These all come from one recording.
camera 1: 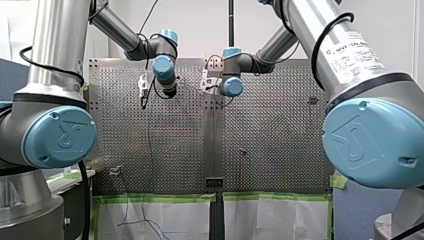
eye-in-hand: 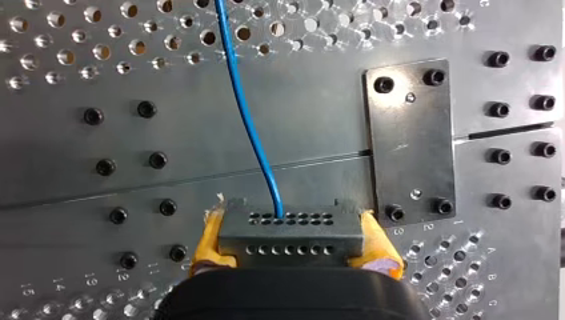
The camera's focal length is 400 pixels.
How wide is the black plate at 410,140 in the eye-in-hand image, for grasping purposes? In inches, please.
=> 2.0in
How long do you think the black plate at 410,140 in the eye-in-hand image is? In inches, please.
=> 3.9in
